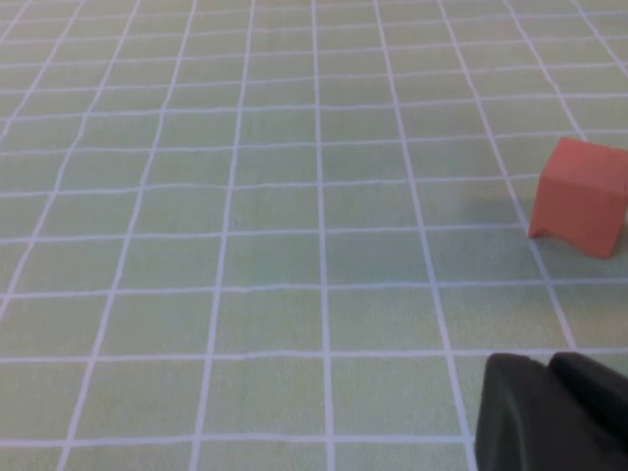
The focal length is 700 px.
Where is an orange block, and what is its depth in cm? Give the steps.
Position in the image: (587, 179)
Endpoints: (569, 241), (598, 145)
Size in the image = sqrt((598 - 569)^2 + (241 - 145)^2) = 100 px
Real size: about 4.6 cm
Distance = focal length * real size / size in the image = 700 * 4.6 / 100 = 32.2 cm
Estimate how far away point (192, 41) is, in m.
0.541
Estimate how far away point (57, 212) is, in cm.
38.5
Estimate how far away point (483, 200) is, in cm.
36.2
